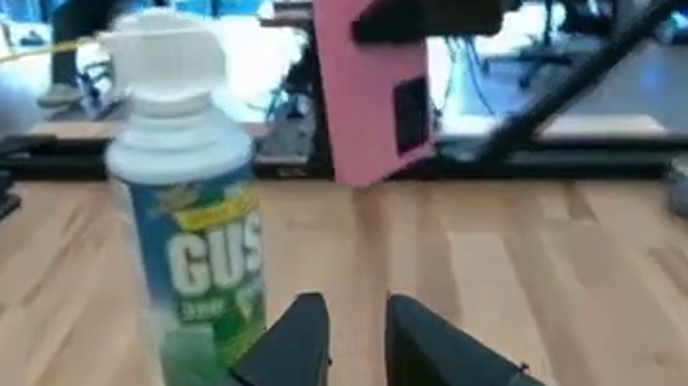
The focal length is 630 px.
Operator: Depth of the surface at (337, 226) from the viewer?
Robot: ~21.0 in
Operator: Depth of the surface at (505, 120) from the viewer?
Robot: ~24.0 in
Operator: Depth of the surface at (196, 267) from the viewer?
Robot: ~10.8 in
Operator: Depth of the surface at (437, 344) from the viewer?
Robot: ~3.3 in
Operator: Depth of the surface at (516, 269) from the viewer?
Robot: ~18.5 in
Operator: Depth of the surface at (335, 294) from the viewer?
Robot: ~17.6 in
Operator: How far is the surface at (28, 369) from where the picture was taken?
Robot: ~14.9 in
